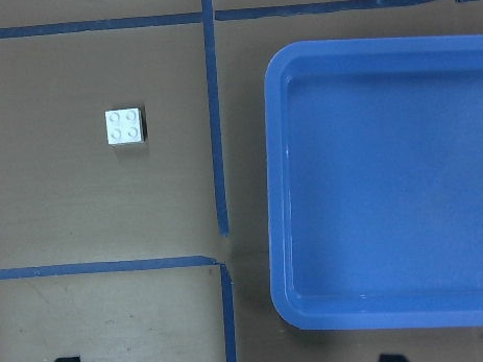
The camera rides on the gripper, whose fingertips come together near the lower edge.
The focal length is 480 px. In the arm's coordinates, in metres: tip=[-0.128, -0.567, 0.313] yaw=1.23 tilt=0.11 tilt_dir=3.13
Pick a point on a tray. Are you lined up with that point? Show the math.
Tray: pixel (396, 134)
Going straight down, the gripper lands at: (219, 244)
Gap right in the picture: about 0.174 m
Gap up in the picture: about 0.107 m
Picture right, in the arm's axes = (cos(yaw), sin(yaw)) = (cos(1.23), sin(1.23)) = (0.334, 0.942)
Picture up, in the arm's axes = (-sin(yaw), cos(yaw)) = (-0.942, 0.334)
Move = gap right * picture right + gap up * picture up = 0.174 * (0.334, 0.942) + 0.107 * (-0.942, 0.334) = (-0.043, 0.200) m
Goal = tip + move = (-0.128, -0.567) + (-0.043, 0.200) = (-0.171, -0.367) m
Distance to move = sqrt((-0.043)^2 + 0.200^2) = 0.205 m
Lined up (within 0.02 m)? 0.205 >= 0.02, so no
